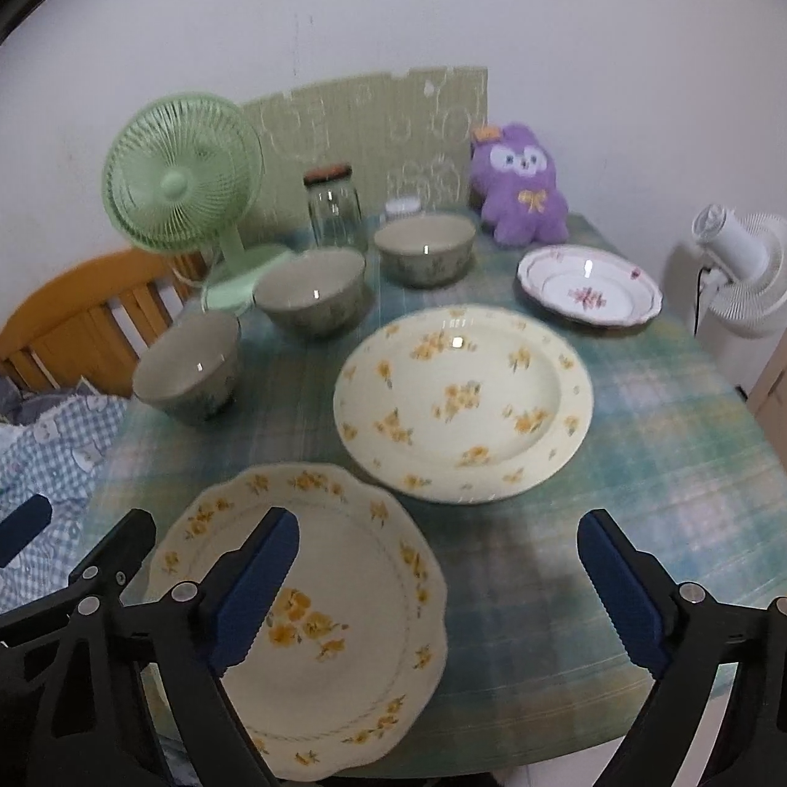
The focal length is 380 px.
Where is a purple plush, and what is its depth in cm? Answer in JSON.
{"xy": [520, 187], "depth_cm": 47.2}
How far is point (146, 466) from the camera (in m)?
0.30
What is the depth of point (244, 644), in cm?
6.7
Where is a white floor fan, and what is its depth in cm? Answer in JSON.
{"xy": [747, 271], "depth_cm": 50.6}
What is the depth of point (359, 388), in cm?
30.3
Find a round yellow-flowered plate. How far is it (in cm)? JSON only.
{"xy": [464, 402], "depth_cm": 32.0}
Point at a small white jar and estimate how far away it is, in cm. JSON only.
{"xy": [403, 206], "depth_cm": 48.4}
